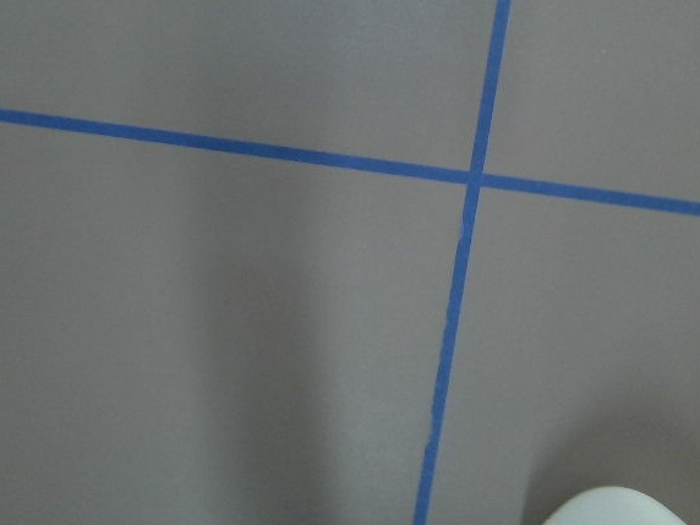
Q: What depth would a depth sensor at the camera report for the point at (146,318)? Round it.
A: 17 in
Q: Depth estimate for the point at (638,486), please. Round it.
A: 17 in
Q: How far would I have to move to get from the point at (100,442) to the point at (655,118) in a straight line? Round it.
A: 19 in
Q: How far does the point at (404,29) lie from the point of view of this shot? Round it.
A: 16 in
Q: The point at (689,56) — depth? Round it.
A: 16 in
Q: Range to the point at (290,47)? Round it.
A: 16 in
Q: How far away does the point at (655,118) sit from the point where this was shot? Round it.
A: 16 in
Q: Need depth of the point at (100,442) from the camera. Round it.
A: 18 in
